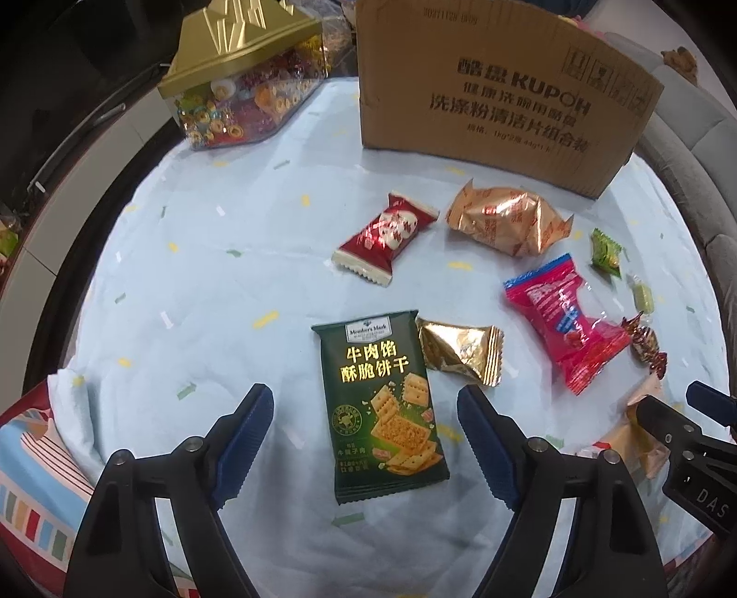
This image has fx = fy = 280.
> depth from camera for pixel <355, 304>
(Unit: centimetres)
15.2 centimetres
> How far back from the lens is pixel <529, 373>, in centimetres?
13.2 centimetres
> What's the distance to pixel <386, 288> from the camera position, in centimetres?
15.6 centimetres
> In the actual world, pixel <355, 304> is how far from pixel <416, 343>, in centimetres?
4.2 centimetres
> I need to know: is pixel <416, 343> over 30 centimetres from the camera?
No
